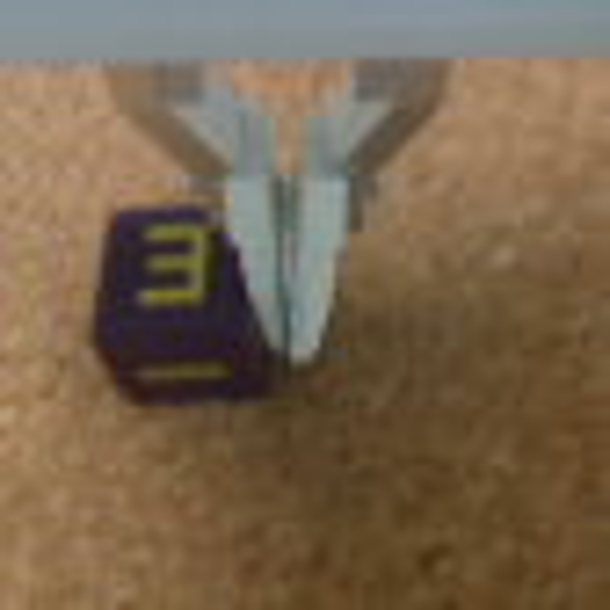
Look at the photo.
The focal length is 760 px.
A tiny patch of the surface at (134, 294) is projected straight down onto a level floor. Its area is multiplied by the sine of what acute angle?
approx. 24°
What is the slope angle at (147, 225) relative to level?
approx. 3°
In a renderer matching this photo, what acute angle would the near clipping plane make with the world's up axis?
approx. 58°
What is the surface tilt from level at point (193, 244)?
approx. 44°
